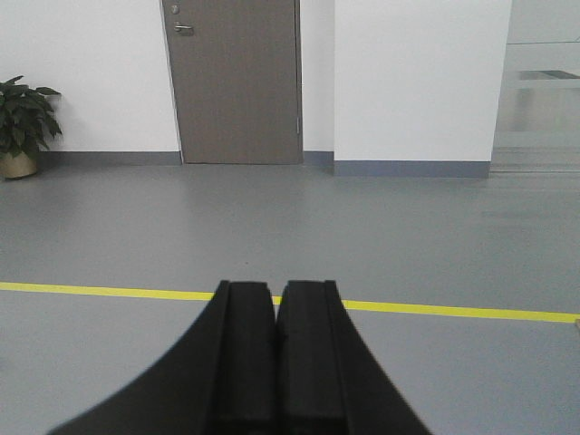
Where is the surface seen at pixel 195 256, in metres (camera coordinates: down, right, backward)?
(0.265, -0.382, -2.038)

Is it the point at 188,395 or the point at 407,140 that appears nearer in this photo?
the point at 188,395

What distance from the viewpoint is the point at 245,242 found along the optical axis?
2.132m

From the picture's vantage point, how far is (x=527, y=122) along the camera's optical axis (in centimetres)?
274.0

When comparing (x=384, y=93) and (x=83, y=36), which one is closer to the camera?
(x=384, y=93)

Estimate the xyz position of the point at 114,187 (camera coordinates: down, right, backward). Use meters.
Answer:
(-0.072, -1.091, -2.977)

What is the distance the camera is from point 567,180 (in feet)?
8.812

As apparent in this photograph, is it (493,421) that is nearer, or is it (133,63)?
(493,421)

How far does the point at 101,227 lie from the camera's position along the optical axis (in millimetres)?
2381

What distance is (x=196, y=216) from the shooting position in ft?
8.045

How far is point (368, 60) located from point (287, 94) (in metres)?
0.619

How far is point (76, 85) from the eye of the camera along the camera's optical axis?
325.6 centimetres

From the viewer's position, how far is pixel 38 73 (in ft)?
10.706

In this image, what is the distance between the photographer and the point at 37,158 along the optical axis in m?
3.295

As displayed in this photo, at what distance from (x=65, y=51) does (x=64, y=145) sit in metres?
0.700

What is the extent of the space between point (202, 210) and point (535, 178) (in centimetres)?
201.3

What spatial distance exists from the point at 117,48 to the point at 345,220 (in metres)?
2.036
